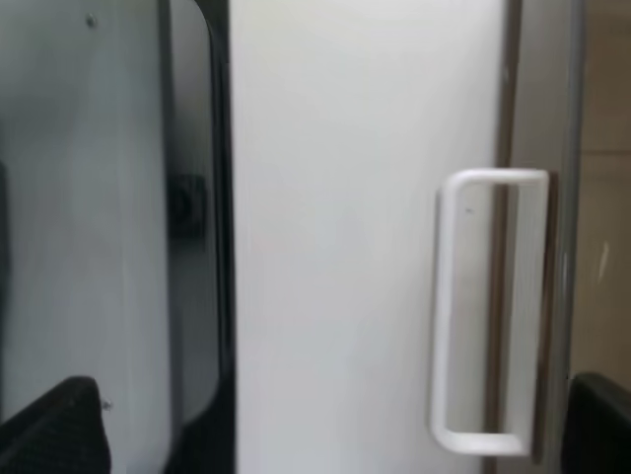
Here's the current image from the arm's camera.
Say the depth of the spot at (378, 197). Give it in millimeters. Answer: ~273 millimeters.
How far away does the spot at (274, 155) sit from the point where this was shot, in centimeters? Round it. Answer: ~28 centimeters.
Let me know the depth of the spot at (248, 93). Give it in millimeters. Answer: ~272 millimeters.
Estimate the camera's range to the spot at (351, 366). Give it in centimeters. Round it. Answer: ~28 centimeters.
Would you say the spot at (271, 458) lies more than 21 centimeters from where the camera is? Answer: Yes.
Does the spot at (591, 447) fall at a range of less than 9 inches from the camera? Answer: Yes.
